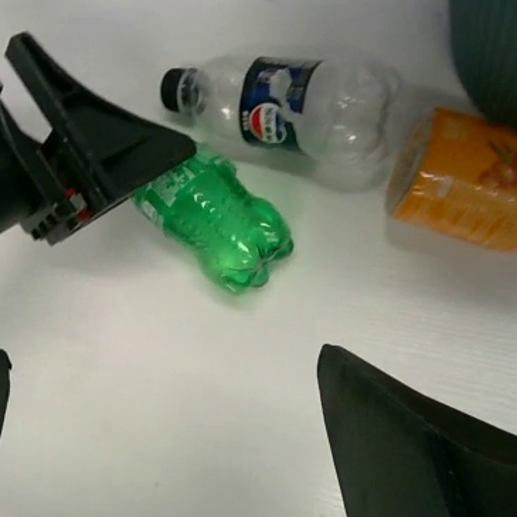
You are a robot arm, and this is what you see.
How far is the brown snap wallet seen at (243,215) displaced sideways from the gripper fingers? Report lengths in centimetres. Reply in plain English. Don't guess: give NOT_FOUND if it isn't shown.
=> NOT_FOUND
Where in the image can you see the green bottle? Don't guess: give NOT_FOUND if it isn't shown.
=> (216,220)
